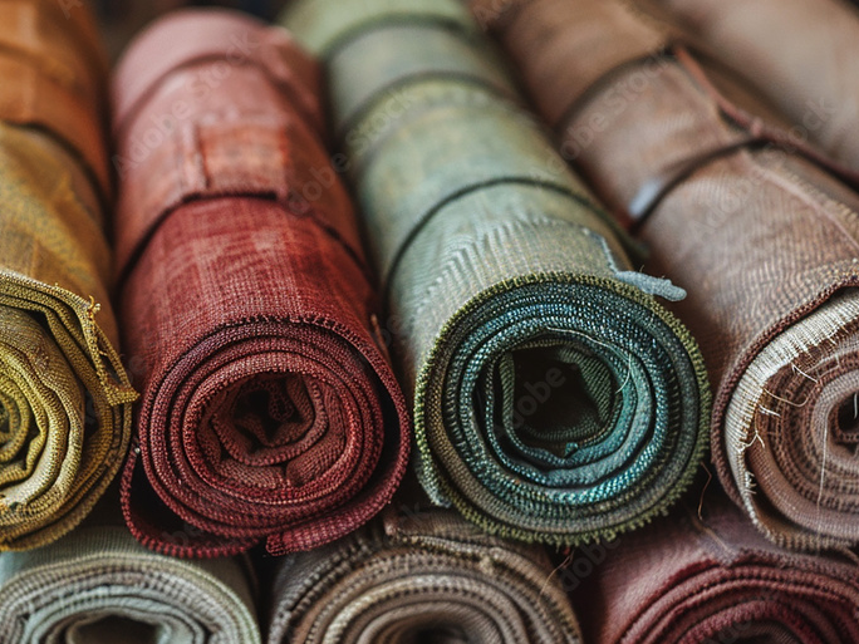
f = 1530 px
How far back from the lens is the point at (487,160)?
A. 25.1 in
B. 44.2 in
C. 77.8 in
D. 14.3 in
A.
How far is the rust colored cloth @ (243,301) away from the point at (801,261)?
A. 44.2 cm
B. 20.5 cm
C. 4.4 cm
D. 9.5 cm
B.
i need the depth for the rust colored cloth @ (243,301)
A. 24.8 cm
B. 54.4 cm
B.
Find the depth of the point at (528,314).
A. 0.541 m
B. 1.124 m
A.
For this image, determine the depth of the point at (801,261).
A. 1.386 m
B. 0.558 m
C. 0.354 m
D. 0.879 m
B.
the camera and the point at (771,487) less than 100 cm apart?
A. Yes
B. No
A.
